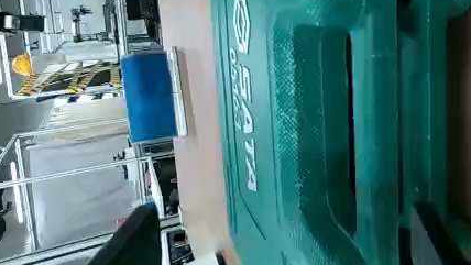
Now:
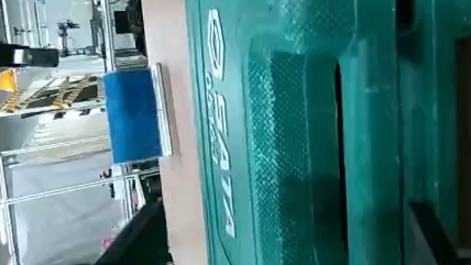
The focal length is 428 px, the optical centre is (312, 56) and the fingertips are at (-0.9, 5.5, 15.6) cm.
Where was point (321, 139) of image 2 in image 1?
[334, 101]
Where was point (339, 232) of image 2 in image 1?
[347, 180]
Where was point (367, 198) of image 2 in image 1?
[371, 145]
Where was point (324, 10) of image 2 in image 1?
out of view
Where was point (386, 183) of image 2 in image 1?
[387, 134]
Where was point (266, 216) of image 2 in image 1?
[287, 165]
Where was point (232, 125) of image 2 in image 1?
[256, 92]
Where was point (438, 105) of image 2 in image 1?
[431, 72]
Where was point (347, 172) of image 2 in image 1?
[355, 128]
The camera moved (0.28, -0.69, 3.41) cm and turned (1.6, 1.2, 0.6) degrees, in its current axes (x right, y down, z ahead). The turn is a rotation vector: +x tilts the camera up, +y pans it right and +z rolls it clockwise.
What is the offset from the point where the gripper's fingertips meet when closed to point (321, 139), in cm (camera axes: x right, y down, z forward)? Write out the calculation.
Same point in image 1: (334, 101)
Lens distortion: small
Corrected for the turn = (334, 101) rotated by (-1.6, -1.2, -0.6) degrees = (326, 113)
Disparity in y = 113 − 139 = -26 px
Pixels from centre = 113 − 56 = 57 px
Depth = (focal length × move down − pixels from centre × move ahead) / disparity = (428 × (-0.69) − 57 × 3.41) / (-26) = (-295.32 − 194.37) / (-26) = -489.69 / (-26) = 18.8 cm
Right of the camera = (x − centre x) × depth / focal length = (321 − 312) × 18.8 / 428 = 0.4 cm
Down from the camera = (y − centre y) × depth / focal length = (139 − 56) × 18.8 / 428 = 3.6 cm
Offset = (right, down, depth) − fingertips = (0.4, 3.6, 18.8) − (-0.9, 5.5, 15.6) = (1.3, -1.9, 3.2) cm
If I closed now, would that point be between the fingertips? no
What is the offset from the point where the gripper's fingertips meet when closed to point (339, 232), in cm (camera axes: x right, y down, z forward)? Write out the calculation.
Same point in image 1: (347, 180)
Lens distortion: small
Corrected for the turn = (347, 180) rotated by (-1.6, -1.2, -0.6) degrees = (340, 193)
Disparity in y = 193 − 232 = -39 px
Pixels from centre = 193 − 56 = 137 px
Depth = (focal length × move down − pixels from centre × move ahead) / disparity = (428 × (-0.69) − 137 × 3.41) / (-39) = (-295.32 − 467.17) / (-39) = -762.49 / (-39) = 19.6 cm
Right of the camera = (x − centre x) × depth / focal length = (339 − 312) × 19.6 / 428 = 1.2 cm
Down from the camera = (y − centre y) × depth / focal length = (232 − 56) × 19.6 / 428 = 8.1 cm
Offset = (right, down, depth) − fingertips = (1.2, 8.1, 19.6) − (-0.9, 5.5, 15.6) = (2.1, 2.6, 4.0) cm
If I closed now, would that point be between the fingertips? no
